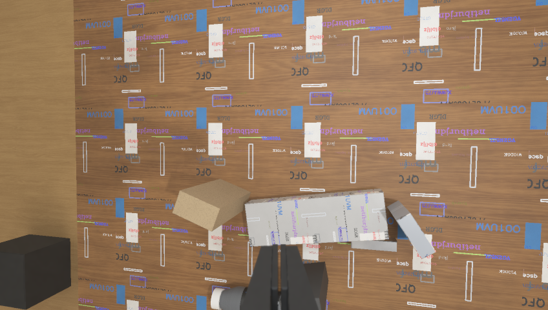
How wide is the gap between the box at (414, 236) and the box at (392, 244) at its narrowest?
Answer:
Approx. 0.014 m
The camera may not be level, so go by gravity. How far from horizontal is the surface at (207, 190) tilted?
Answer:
Approx. 90°
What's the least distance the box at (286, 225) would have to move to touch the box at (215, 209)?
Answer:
Approx. 0.005 m
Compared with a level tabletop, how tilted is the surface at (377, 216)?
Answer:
Approx. 0°
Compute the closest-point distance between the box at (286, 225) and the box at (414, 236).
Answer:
Approx. 0.006 m
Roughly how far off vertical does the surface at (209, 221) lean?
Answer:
Approx. 90°
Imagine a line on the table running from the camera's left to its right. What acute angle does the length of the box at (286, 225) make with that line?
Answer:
Approx. 7°
